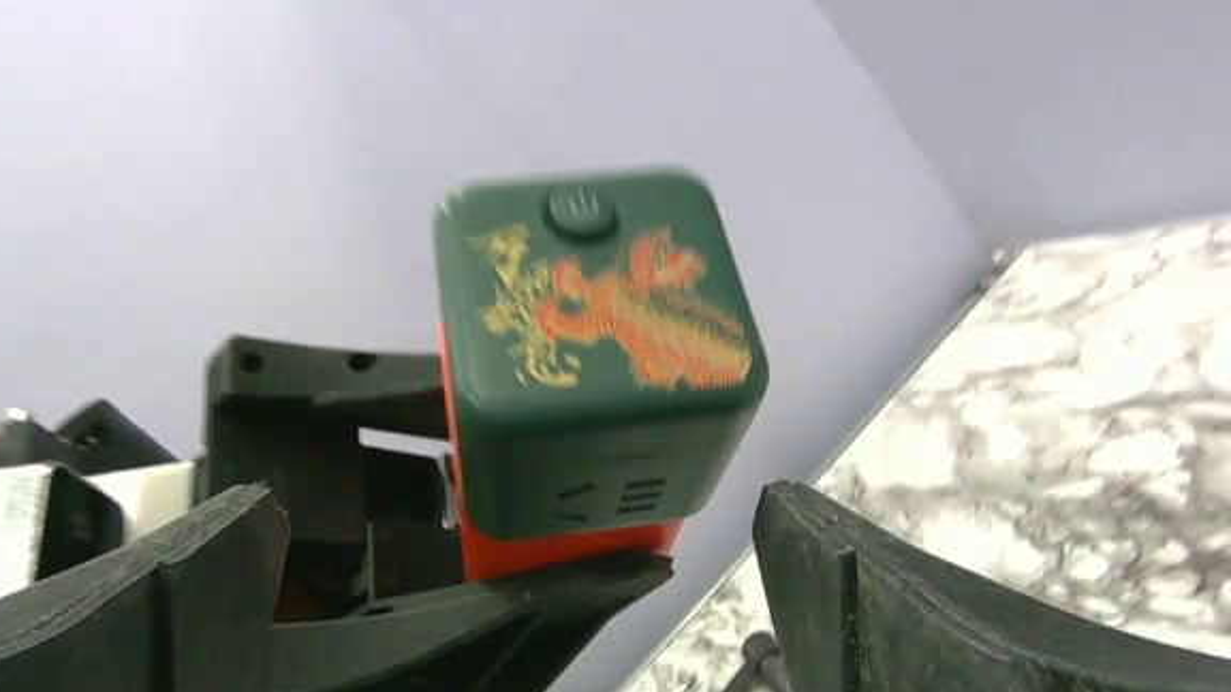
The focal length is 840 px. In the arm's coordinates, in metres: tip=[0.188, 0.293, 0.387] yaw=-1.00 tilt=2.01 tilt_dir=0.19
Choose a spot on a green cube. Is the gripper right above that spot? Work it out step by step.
Green cube: at (595, 359)
Spot straight below the gripper: (518, 506)
Offset right in the image ≈ 0.027 m
Offset up in the image ≈ 0.004 m
Image right, in the arm's axes = (cos(yaw), sin(yaw)) = (cos(-1.00), sin(-1.00)) = (0.540, -0.841)
Image up, in the arm's axes = (-sin(yaw), cos(yaw)) = (0.841, 0.540)
Move = offset right × image right + offset up × image up = 0.027 × (0.540, -0.841) + 0.004 × (0.841, 0.540) = (0.018, -0.021) m
New position = tip + move = (0.188, 0.293) + (0.018, -0.021) = (0.206, 0.272) m
Length of the move = √(0.018² + (-0.021)²) = 0.028 m
Lined up (within 0.02 m)? 0.028 ≥ 0.02, so no
